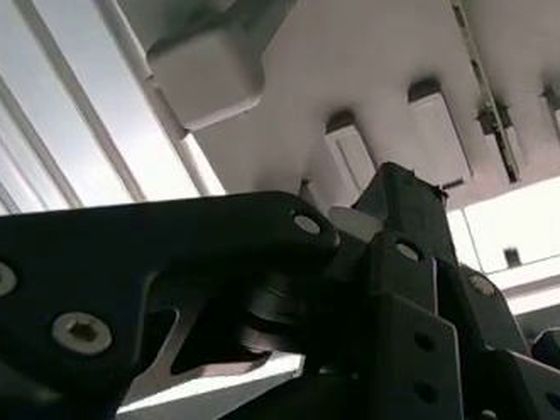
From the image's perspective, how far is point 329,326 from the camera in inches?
4.53

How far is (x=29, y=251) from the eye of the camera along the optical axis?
0.086 m

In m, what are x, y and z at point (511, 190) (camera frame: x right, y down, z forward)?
(0.131, -0.011, 0.367)

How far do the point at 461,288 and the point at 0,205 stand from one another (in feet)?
1.206

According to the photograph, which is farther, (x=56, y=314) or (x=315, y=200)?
(x=315, y=200)

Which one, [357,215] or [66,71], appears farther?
[66,71]

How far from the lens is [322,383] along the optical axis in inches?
3.51

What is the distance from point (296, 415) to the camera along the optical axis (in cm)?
8.2

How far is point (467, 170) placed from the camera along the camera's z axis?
0.352 m

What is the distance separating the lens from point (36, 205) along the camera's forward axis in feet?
1.400

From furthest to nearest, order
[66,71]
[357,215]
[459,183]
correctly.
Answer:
1. [66,71]
2. [459,183]
3. [357,215]

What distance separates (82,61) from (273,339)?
0.298m

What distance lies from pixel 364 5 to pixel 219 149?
0.112m

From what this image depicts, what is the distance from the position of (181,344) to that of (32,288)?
0.030m

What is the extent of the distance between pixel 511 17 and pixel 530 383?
0.879 ft

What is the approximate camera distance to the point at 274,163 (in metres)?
0.378

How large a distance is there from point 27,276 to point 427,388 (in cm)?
5.1

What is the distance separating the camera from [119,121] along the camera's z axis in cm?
38.8

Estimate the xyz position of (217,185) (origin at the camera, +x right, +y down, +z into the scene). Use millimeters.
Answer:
(-36, -14, 400)

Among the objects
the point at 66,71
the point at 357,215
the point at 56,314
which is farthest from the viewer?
the point at 66,71

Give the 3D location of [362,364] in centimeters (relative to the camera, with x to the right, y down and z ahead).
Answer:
(1.2, 2.2, 9.2)

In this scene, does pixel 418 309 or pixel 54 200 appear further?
pixel 54 200

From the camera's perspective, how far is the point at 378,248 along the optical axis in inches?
4.74
